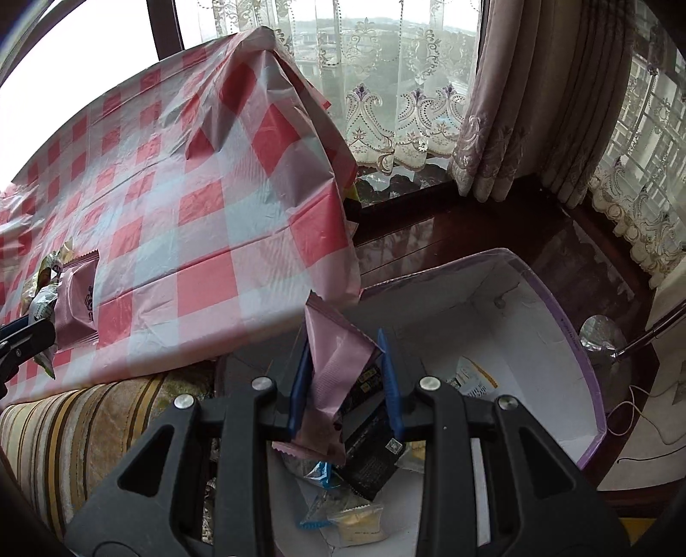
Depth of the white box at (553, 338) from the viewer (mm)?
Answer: I'd estimate 208 mm.
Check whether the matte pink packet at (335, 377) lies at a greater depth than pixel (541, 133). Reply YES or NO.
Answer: NO
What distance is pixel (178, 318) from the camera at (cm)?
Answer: I'd estimate 17.5 cm.
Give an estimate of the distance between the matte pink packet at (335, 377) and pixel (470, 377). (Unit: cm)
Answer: It comes to 22.3 cm.
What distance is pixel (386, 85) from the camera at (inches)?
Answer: Close to 29.3 in.
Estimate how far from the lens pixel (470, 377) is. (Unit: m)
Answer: 0.251 m or so.
